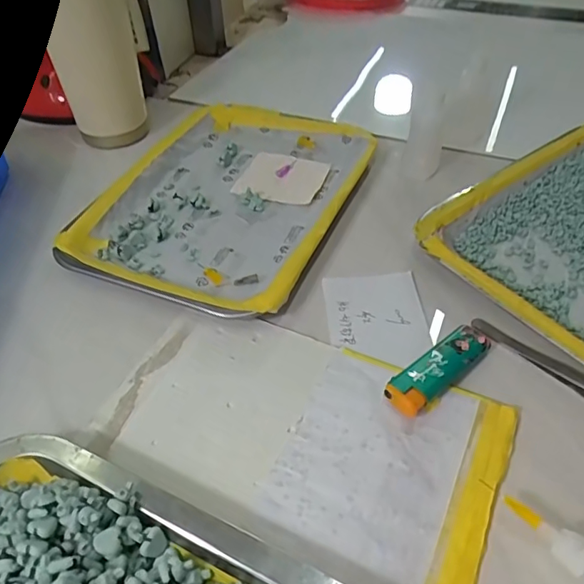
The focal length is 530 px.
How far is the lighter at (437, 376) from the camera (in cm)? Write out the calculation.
Endpoints: (393, 406), (483, 334)
Real span ≈ 6.8 cm
Apparent span = √((483 - 393)² + (406 - 334)²) = 115 px
Distance from the camera = focal length × real span / apparent span = 530 × 6.8 / 115 = 31.3 cm
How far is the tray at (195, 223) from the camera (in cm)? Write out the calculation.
Endpoints: (53, 254), (375, 140)
Real span ≈ 28.4 cm
Apparent span = √((375 - 53)² + (254 - 140)²) = 342 px
Distance from the camera = focal length × real span / apparent span = 530 × 28.4 / 342 = 44.0 cm
